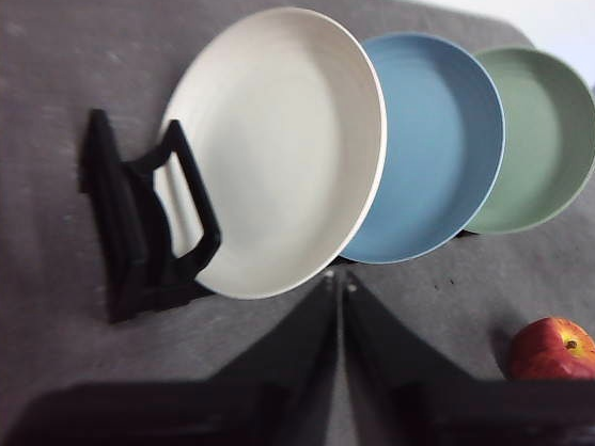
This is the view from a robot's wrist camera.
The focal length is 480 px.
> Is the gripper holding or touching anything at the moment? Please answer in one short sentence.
No, the gripper doesn't appear to be holding or touching anything.
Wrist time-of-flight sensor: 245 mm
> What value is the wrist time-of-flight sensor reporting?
245 mm
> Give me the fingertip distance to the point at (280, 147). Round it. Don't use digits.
twenty-five centimetres
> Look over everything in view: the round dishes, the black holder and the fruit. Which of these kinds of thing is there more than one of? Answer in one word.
Dishes
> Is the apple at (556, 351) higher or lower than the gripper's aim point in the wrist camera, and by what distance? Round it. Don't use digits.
twenty-one centimetres down
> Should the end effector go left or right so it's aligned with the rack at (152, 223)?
left
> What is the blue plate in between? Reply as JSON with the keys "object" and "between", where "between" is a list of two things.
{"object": "blue plate", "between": ["white plate", "green plate"]}
